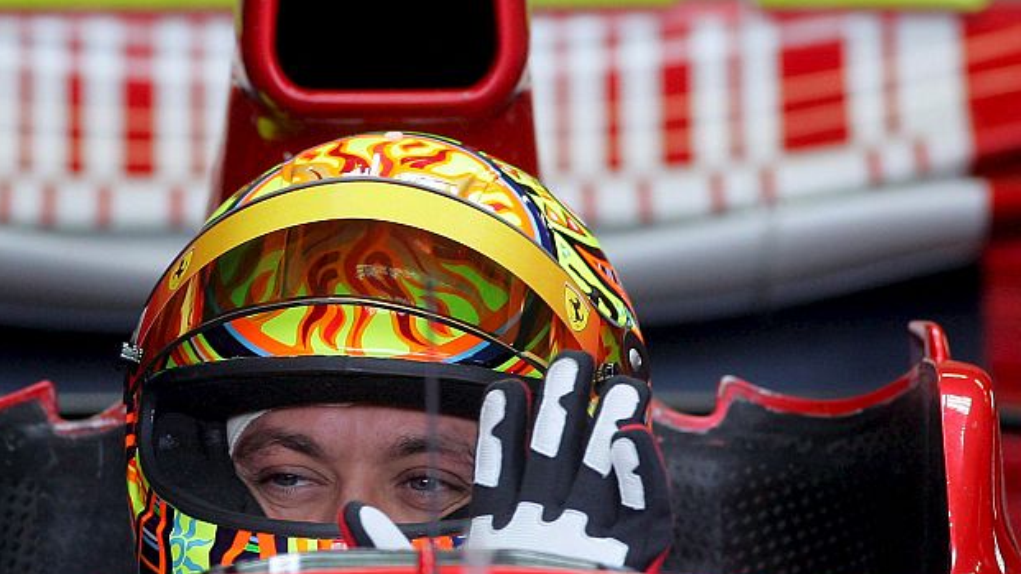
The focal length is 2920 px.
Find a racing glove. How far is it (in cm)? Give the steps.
Pixel: (558, 474)
Opposite edges: (341, 513), (660, 458)
Apparent span = sqrt((660 - 341)**2 + (513 - 458)**2) = 324 px
Physical span ~ 15.0 cm
Depth = focal length * physical span / apparent span = 2920 * 15.0 / 324 = 135.2 cm
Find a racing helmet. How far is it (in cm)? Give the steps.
Pixel: (349, 324)
Opposite edges: (132, 448), (561, 206)
Apparent span = sqrt((561 - 132)**2 + (448 - 206)**2) = 493 px
Physical span ~ 24.8 cm
Depth = focal length * physical span / apparent span = 2920 * 24.8 / 493 = 146.9 cm
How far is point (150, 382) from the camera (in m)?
1.463
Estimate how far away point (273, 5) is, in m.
1.650
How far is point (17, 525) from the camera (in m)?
1.623
